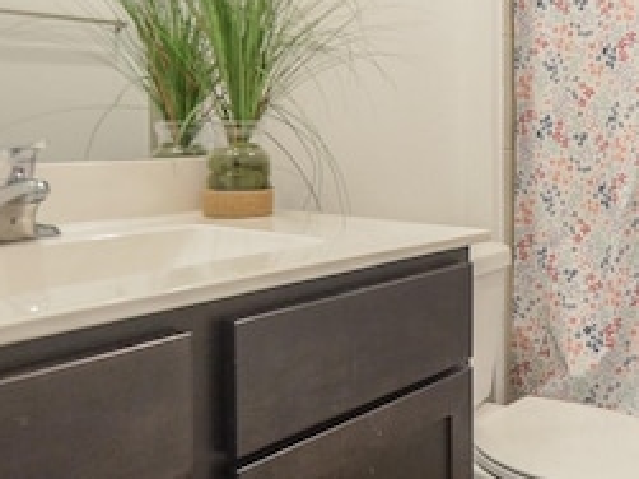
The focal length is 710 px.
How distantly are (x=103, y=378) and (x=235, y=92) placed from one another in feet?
2.03

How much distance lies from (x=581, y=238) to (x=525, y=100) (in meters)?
0.38

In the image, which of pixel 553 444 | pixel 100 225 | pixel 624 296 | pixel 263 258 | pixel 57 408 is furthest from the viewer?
pixel 624 296

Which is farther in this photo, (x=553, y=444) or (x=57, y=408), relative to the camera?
(x=553, y=444)

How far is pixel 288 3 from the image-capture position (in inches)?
50.5

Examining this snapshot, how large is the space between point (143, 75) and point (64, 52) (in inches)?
4.8

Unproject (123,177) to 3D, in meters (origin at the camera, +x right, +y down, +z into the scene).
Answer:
(-0.29, -0.11, 1.17)

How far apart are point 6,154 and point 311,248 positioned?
1.30 ft

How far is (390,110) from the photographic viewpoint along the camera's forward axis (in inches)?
61.1

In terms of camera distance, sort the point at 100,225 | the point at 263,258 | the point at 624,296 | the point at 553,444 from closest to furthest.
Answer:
the point at 263,258
the point at 100,225
the point at 553,444
the point at 624,296

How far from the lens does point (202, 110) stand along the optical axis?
1223mm

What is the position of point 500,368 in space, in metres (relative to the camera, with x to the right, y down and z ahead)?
(0.43, 0.29, 1.70)

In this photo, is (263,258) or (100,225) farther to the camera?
(100,225)

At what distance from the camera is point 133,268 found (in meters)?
1.02

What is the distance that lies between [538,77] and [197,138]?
90 centimetres

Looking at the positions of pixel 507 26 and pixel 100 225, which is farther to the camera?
pixel 507 26

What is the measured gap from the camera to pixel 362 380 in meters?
0.83

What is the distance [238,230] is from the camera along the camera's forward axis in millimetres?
1053

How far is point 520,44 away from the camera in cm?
173

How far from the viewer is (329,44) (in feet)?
4.63

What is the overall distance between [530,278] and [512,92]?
48 centimetres

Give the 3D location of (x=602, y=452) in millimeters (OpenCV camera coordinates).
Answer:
(506, 372, 1274)

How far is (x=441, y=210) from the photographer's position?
170cm
